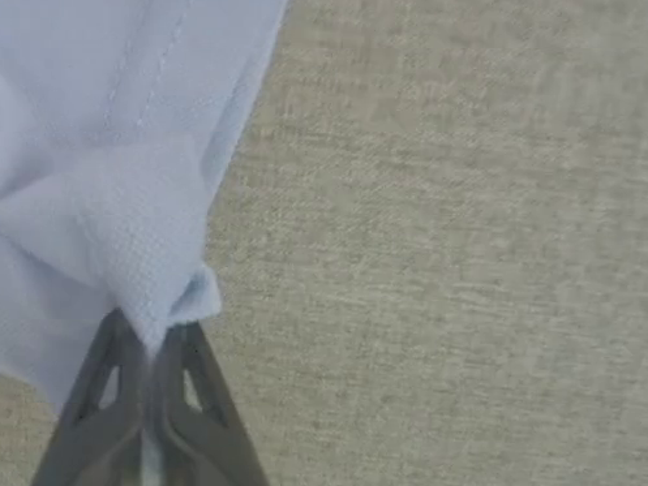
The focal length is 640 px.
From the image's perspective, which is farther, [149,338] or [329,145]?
[329,145]

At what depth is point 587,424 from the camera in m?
0.166

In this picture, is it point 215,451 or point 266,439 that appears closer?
point 215,451

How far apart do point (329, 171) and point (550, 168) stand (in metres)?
0.045

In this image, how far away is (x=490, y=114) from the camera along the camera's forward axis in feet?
0.471

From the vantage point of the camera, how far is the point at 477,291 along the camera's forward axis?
15.3 centimetres

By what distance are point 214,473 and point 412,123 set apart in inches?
3.50

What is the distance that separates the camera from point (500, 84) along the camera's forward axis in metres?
0.142

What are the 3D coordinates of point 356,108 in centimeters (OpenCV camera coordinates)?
(0.6, -2.7, 13.7)

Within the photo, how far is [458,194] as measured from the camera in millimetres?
146

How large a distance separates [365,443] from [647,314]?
0.066 metres

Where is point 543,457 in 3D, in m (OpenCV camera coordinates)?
(0.048, 0.050, 0.166)

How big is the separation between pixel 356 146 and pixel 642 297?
0.071 metres

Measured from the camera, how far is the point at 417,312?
0.151 meters

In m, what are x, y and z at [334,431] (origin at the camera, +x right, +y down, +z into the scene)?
(0.002, 0.043, 0.153)

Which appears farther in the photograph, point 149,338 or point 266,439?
point 266,439

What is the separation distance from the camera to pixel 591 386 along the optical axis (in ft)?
0.537

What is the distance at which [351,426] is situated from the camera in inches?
6.03

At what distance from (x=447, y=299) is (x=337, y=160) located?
0.128 ft

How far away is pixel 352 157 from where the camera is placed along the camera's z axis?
0.457ft

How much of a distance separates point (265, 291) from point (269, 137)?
33 mm
